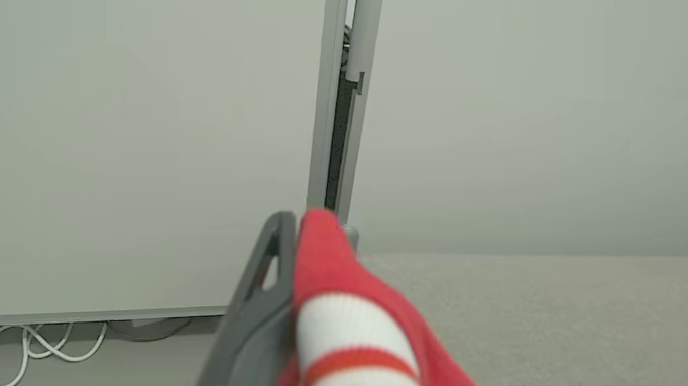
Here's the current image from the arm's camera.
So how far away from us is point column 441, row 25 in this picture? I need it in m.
It's 0.698m away.

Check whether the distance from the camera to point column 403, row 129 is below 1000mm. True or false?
True.

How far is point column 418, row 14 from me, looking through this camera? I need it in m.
0.684m, roughly.

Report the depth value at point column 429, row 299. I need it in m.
It's about 0.473m away.

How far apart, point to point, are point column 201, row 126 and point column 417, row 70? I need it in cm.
Best guess: 31.9cm.

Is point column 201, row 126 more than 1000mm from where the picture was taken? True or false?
False.

